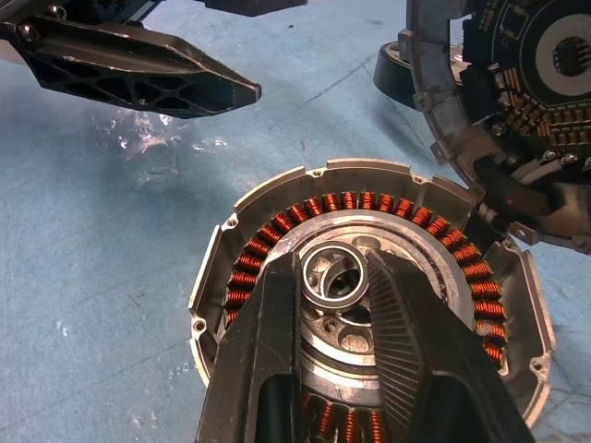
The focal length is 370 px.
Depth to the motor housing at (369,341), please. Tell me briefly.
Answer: 9.3 cm from the camera.
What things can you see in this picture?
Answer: I can see a round metal housing with copper coils, a metal ring, black gripper fingers, another dark gripper-like part, a partly visible round part with a circuit board, and a blue surface.
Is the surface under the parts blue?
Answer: Yes, the surface is a worn blue.
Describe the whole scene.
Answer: A round metal motor part with copper windings sits on a scuffed blue surface, and two black gripper fingers reach in around a shiny ring at its middle. Another dark pointed mechanism comes in at the upper left. At the upper right are a curved housing with a circuit board and another dark round part behind it.
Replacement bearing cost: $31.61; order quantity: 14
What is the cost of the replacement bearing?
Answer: $31.61
